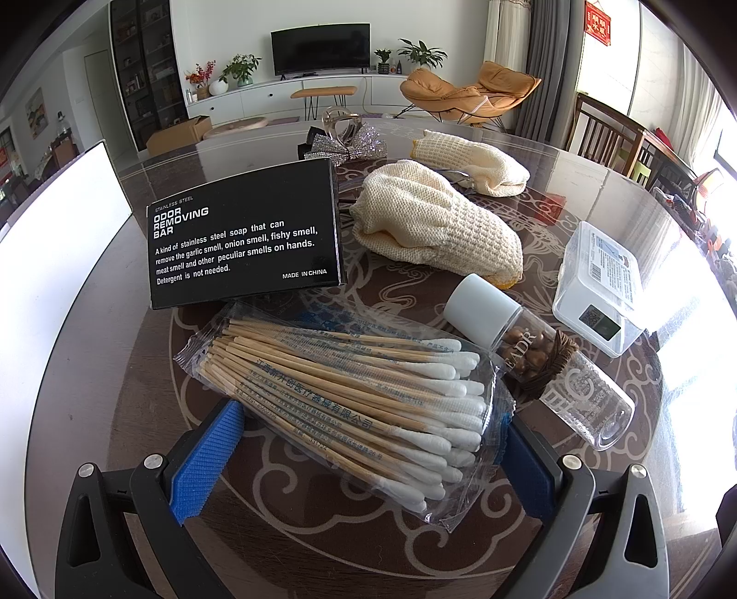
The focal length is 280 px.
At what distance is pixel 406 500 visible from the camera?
77 mm

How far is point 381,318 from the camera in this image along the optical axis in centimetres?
13.8

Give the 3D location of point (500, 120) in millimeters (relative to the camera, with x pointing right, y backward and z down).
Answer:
(1262, -1849, -1778)

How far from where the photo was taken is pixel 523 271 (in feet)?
0.525

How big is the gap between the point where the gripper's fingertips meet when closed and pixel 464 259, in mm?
87

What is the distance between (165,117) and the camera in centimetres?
185.8

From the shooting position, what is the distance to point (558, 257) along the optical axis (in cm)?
17.0

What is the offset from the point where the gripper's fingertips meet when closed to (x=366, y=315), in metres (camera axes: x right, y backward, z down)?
(0.003, -0.009, -0.036)

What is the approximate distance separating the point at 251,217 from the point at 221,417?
7.8 centimetres

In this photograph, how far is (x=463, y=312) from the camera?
11.3cm

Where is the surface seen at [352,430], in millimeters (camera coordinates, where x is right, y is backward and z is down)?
(-3, -90, 38)

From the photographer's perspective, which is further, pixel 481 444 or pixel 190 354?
pixel 190 354

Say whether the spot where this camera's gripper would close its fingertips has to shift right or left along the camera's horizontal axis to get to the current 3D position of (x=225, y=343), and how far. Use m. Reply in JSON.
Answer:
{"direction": "left", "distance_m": 0.062}

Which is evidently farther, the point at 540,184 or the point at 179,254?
the point at 540,184

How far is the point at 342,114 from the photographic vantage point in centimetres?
22.7

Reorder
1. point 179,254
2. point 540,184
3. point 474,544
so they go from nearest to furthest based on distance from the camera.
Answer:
point 474,544, point 179,254, point 540,184

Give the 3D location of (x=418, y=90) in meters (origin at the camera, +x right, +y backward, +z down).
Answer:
(0.371, -1.352, -1.460)

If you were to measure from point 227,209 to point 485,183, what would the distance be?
19.8cm

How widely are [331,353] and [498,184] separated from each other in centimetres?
19.7

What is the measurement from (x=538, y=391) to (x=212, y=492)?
14.5 cm

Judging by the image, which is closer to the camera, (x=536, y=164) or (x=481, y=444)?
(x=481, y=444)

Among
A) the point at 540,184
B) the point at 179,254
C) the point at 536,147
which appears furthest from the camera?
the point at 536,147

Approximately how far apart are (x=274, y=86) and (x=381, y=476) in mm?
2841

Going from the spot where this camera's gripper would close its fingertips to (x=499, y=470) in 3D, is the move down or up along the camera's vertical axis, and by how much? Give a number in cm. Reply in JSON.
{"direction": "down", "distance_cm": 2.7}

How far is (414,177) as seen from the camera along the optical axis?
139mm

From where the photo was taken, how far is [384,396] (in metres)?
0.093
